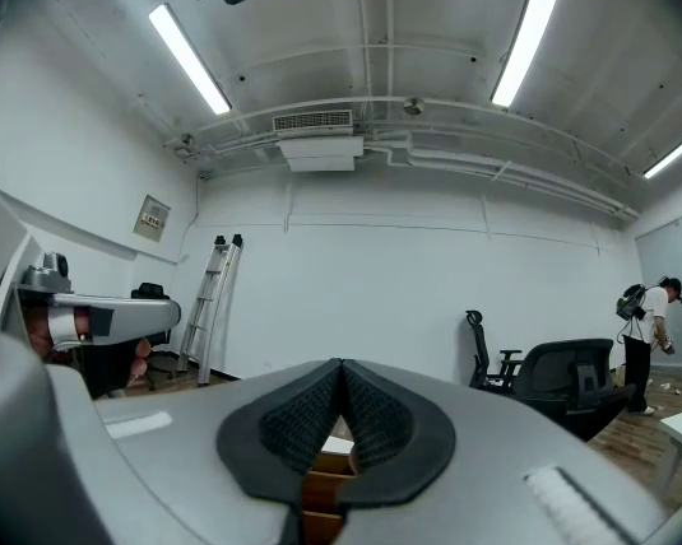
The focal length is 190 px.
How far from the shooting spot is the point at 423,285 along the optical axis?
3936 millimetres

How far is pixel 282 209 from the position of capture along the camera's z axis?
502.5cm

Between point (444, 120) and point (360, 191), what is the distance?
9.076 feet

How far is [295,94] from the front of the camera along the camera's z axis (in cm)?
346.6

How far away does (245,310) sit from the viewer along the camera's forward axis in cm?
456.5

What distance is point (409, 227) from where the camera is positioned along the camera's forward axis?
168.84 inches

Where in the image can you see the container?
(321,479)

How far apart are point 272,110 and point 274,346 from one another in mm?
5177

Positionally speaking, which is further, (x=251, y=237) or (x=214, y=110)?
(x=251, y=237)

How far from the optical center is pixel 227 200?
5466mm

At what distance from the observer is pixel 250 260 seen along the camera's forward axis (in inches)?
190.67

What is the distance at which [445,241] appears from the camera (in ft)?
13.328

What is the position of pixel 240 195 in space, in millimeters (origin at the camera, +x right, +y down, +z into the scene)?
(-3164, -2429, 5424)

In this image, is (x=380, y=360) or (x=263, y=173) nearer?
(x=380, y=360)

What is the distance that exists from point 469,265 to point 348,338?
3.101m

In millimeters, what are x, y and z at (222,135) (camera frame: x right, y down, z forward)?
(-3256, -3784, 4131)

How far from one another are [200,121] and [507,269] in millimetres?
8543

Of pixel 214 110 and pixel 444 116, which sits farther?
pixel 444 116
